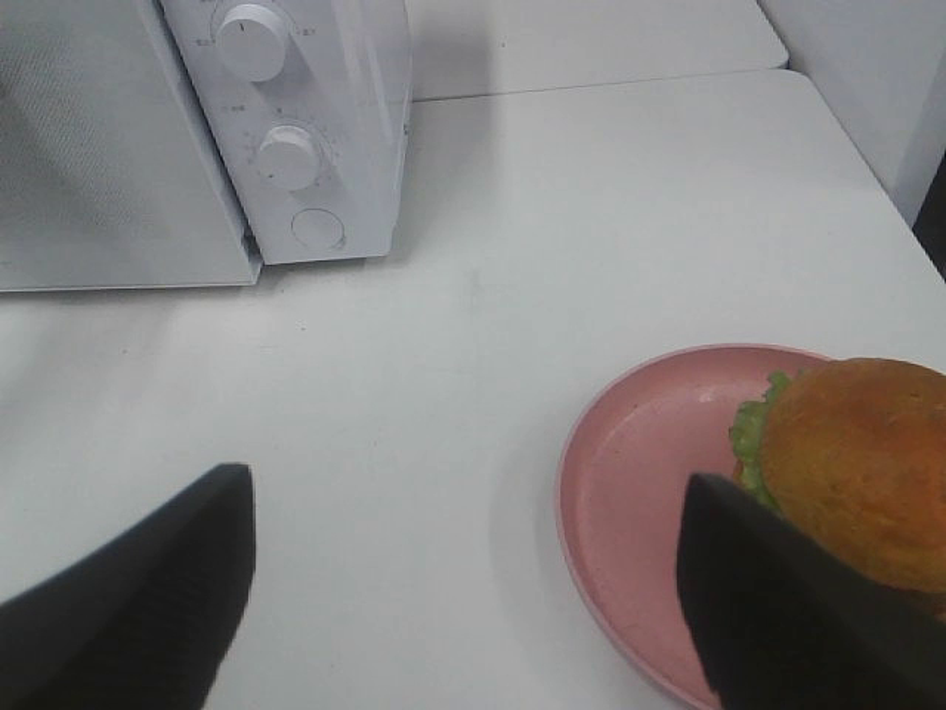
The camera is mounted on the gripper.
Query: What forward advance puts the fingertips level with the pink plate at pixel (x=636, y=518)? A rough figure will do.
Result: 22 cm
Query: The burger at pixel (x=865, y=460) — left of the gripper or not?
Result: No
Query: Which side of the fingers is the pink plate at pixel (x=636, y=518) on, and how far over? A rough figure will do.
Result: Right 9 cm
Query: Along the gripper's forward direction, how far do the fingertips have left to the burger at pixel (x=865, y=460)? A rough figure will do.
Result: 16 cm
